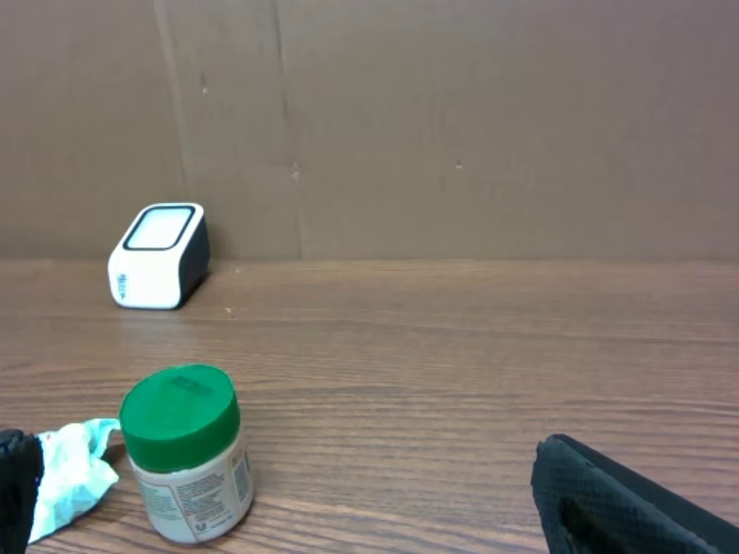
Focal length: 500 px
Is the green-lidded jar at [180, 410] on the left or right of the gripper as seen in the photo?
left
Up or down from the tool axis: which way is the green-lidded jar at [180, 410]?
down
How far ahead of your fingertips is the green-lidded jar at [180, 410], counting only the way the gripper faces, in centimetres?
14.7
